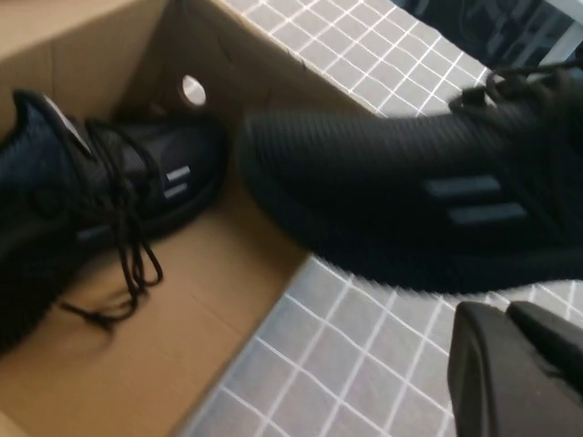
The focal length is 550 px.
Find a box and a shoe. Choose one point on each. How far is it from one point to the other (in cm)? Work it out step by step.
Box: pixel (107, 58), depth ≈ 40.2 cm
Shoe: pixel (458, 202), depth ≈ 20.4 cm
Offset across the image ≈ 22.4 cm
Depth offset = 40.2 - 20.4 = 19.8 cm
Total distance = √(offset across the image² + depth offset²) = √(22.4² + 19.8²) = 29.9 cm
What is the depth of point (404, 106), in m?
0.666
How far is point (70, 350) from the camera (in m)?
0.374
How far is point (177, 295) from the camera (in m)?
0.420
